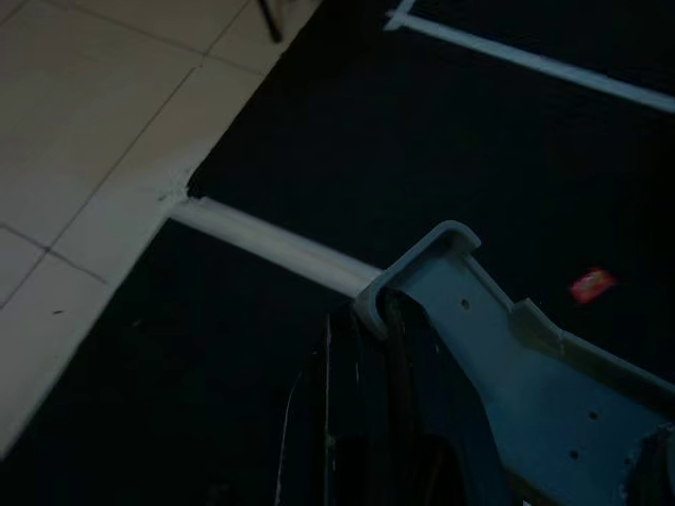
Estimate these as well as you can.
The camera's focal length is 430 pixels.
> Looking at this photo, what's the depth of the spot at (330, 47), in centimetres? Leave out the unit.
99.5
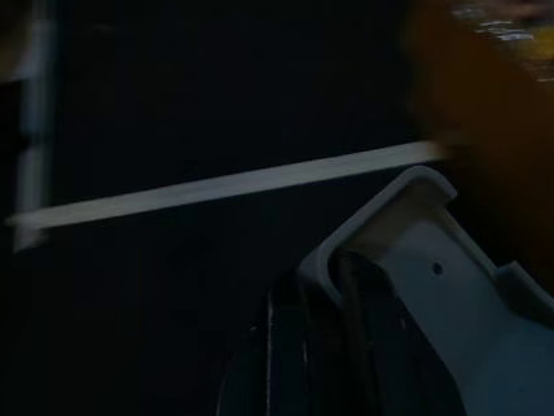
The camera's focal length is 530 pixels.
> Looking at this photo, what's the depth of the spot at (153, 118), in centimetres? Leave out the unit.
88.3
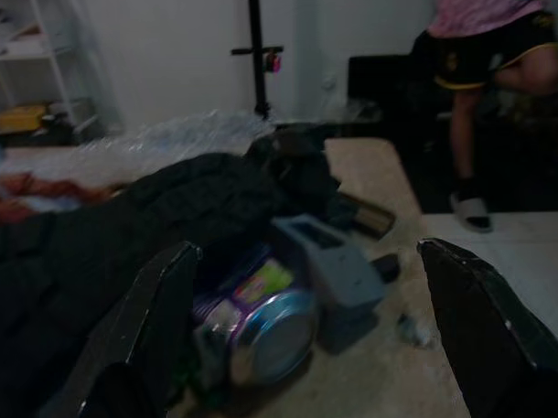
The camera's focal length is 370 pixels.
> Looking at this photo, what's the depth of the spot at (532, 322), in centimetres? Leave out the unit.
6.8
